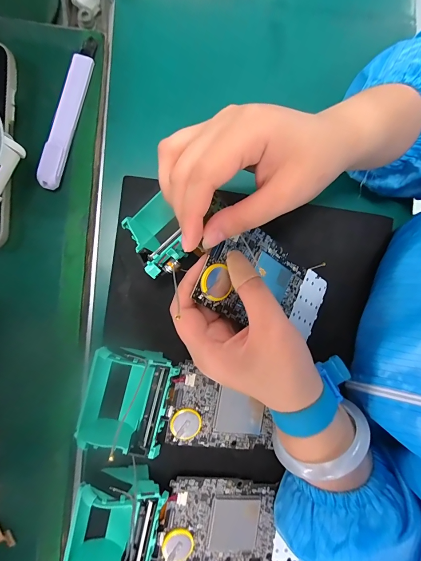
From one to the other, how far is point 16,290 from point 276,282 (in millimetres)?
204

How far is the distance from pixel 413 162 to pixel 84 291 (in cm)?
28.7

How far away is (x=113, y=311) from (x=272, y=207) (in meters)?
0.155

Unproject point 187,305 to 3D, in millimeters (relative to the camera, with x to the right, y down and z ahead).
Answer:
(-14, 16, 186)

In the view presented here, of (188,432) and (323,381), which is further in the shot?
(188,432)

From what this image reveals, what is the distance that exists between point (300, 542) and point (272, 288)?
17.3cm

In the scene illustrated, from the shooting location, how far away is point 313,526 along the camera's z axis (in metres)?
0.199

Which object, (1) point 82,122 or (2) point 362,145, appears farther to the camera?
(1) point 82,122

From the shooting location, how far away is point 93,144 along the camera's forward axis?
9.72 inches

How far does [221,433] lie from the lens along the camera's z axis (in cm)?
24.0

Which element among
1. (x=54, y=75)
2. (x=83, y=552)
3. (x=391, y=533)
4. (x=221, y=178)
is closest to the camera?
(x=221, y=178)

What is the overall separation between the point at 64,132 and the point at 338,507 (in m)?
0.336

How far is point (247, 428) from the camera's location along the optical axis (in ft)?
0.804

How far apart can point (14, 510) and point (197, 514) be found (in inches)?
5.50

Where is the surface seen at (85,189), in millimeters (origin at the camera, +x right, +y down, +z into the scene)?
(-103, -75, 242)

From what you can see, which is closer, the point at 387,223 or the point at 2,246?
the point at 2,246

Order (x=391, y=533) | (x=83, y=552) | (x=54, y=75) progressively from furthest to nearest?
(x=54, y=75)
(x=83, y=552)
(x=391, y=533)

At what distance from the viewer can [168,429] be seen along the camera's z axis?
9.19 inches

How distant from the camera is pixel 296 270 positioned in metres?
0.239

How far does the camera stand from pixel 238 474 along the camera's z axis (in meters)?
0.243

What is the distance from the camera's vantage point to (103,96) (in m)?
0.258

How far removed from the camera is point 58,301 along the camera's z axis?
233mm

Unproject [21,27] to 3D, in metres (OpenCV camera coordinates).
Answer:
(-0.155, -0.208, 0.241)
